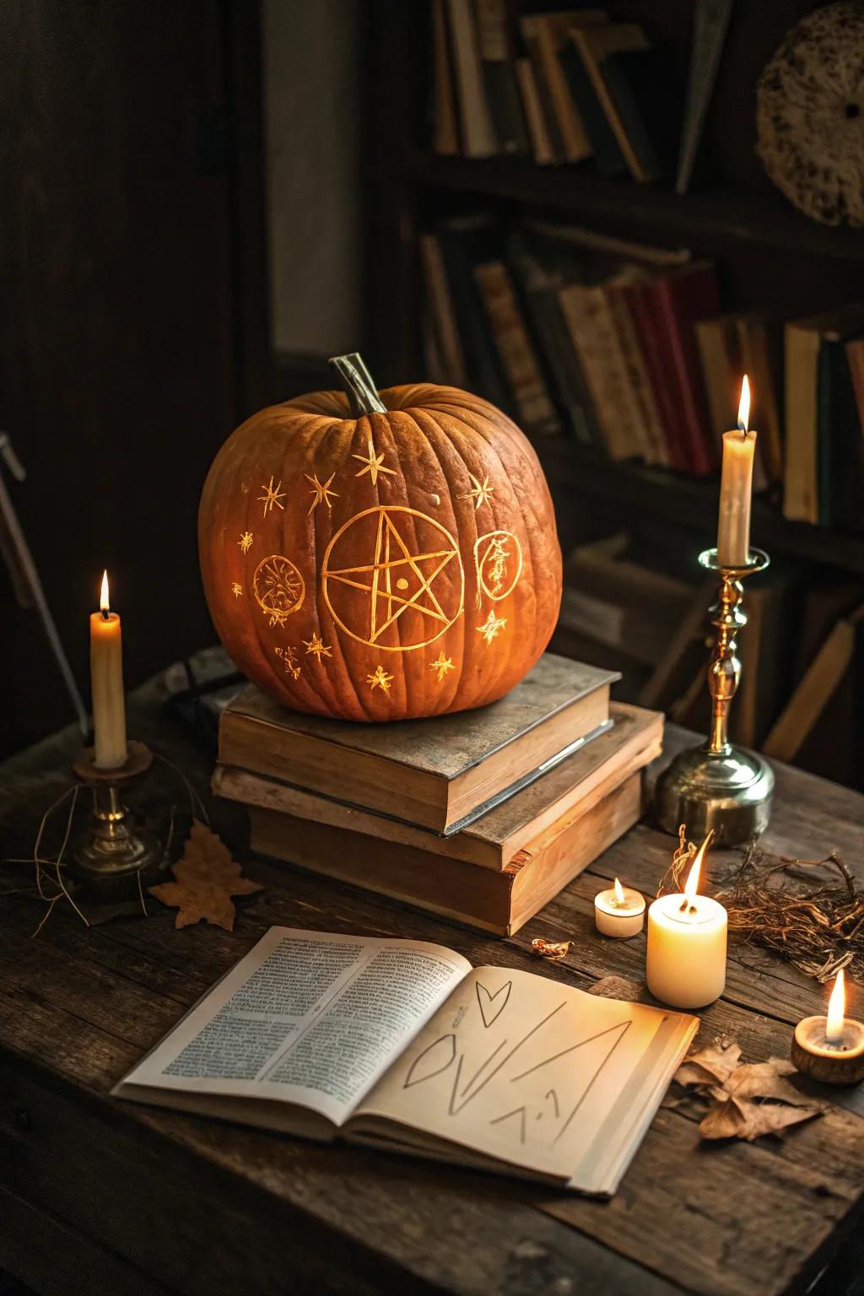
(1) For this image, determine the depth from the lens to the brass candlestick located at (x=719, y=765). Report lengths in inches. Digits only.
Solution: 67.4
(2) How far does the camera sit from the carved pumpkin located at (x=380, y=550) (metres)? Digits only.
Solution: 1.562
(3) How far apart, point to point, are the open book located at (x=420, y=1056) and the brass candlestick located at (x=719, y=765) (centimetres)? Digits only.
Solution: 40.0
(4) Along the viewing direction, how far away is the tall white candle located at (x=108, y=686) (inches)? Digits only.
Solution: 63.3
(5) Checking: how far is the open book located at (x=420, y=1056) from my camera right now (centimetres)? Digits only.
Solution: 144.5
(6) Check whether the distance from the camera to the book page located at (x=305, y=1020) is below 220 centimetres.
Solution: yes
